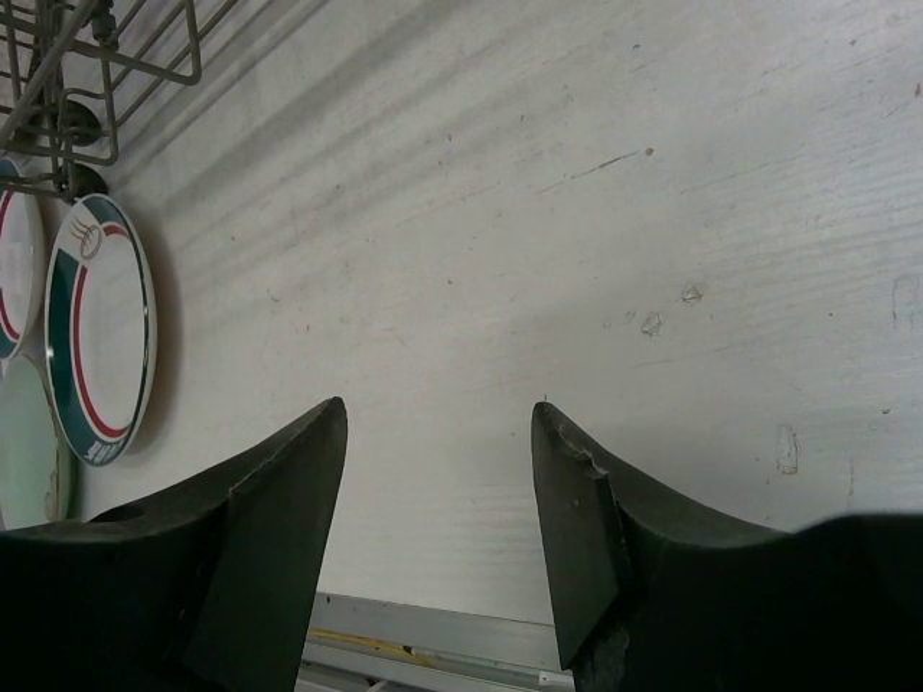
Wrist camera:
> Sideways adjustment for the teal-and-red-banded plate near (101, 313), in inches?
Around 11.1in to the left.
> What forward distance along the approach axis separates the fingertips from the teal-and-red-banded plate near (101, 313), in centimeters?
It's 22.4cm.
